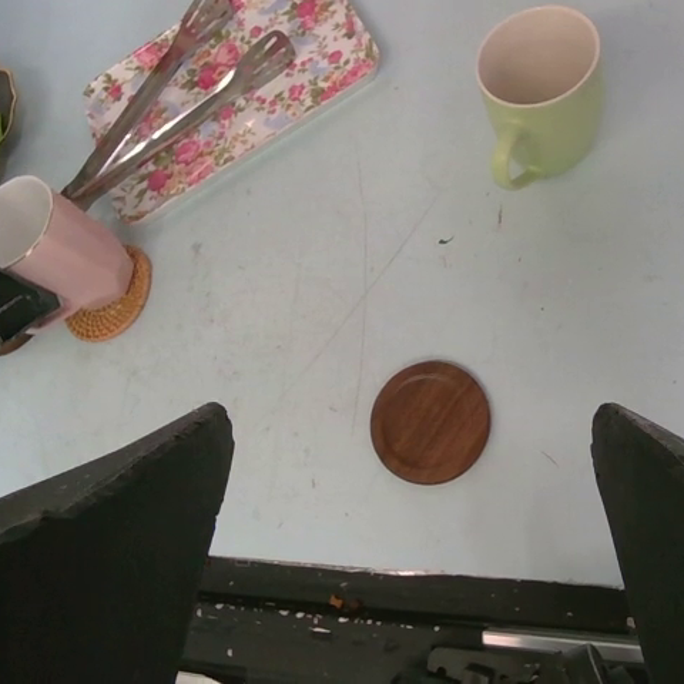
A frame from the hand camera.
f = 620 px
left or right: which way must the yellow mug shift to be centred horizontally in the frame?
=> Left.
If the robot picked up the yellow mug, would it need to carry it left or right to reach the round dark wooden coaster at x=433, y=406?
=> Left.
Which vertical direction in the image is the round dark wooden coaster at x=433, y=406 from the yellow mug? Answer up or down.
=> Down.
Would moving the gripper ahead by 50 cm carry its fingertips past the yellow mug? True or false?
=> True.
